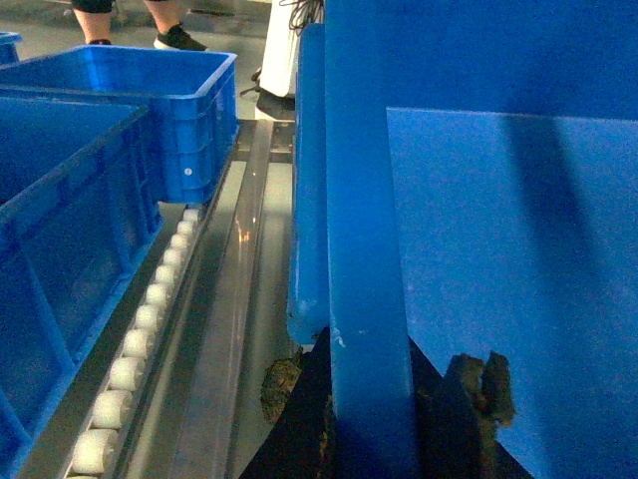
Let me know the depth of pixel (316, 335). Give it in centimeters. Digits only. 9.6
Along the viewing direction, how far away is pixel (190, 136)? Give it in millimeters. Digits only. 550
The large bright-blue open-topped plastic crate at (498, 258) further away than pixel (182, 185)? No
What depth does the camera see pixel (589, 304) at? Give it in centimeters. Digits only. 25.4
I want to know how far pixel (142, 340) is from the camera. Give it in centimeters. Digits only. 39.4
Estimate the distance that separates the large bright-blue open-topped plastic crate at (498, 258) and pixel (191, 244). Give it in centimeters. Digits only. 41.4
